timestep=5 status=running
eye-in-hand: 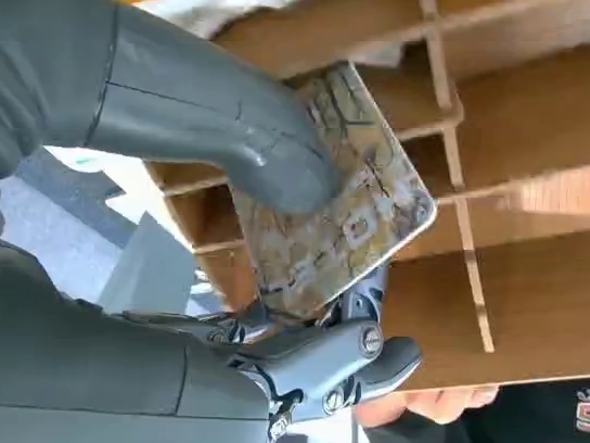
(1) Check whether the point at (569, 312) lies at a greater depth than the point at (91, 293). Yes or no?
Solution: no
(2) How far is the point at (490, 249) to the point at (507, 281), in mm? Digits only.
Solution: 18
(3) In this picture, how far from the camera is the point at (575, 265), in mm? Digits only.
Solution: 209
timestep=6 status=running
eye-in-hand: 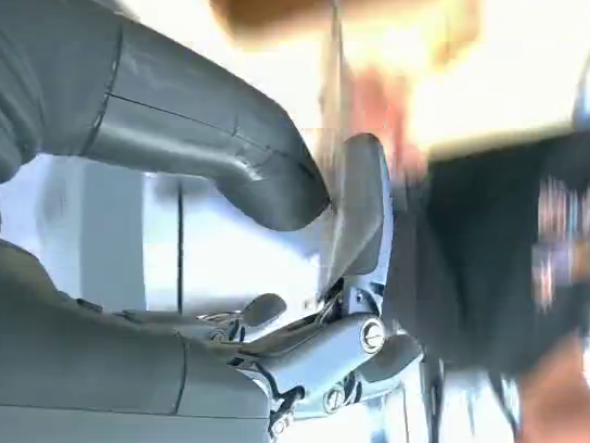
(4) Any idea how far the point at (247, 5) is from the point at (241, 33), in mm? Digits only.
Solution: 16
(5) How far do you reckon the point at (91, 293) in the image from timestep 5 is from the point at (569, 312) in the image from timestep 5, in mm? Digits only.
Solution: 2309
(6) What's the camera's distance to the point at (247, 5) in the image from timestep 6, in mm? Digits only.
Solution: 225
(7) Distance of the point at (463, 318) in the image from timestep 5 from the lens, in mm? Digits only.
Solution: 217
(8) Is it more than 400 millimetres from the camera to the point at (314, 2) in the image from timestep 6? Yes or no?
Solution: no
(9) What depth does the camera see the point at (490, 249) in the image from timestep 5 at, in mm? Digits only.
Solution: 228
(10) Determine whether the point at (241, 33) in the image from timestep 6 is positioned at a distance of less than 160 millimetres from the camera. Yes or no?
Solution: no
